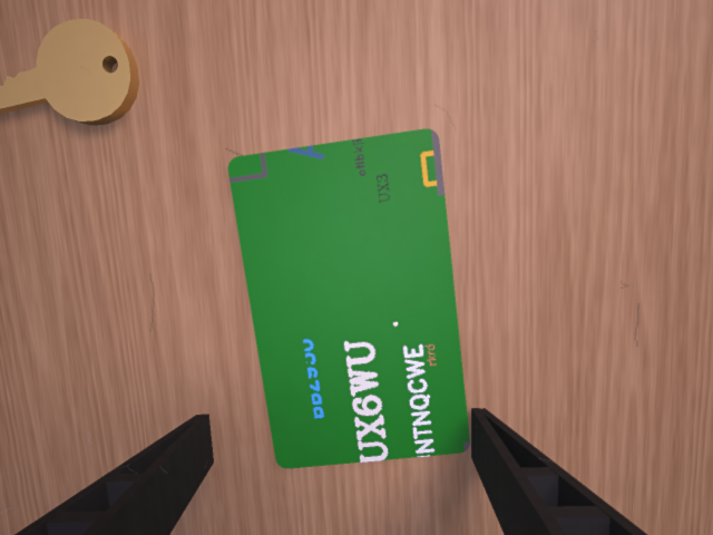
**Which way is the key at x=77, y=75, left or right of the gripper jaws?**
From what I can see, left.

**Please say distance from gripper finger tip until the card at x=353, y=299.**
I estimate 3.9 cm.

